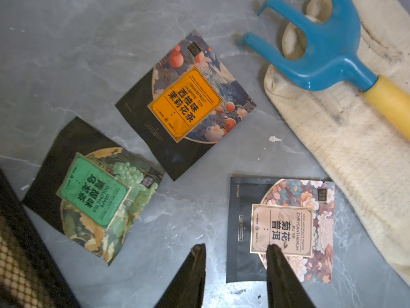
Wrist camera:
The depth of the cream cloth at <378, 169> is 16 centimeters.
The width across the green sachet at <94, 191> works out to 9 centimeters.
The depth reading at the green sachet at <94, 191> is 15 centimeters.
